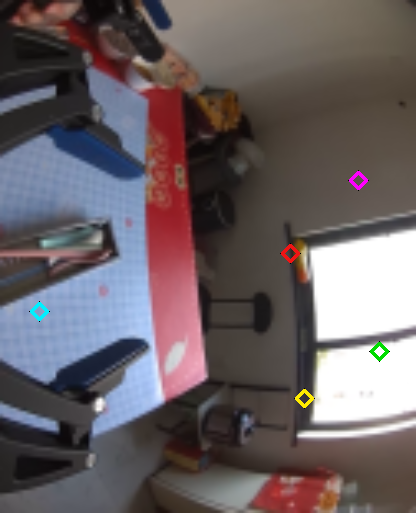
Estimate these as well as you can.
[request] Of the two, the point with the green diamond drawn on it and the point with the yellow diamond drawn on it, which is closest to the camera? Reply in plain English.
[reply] The point with the green diamond drawn on it is nearer.
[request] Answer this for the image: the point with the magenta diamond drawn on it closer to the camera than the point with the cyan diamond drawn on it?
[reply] No
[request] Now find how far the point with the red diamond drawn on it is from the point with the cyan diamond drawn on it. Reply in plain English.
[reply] 121.8 centimetres
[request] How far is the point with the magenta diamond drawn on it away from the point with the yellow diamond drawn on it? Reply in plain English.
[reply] I get 146.9 centimetres.
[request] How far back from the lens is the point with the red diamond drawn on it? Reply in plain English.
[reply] 122.4 centimetres or so.
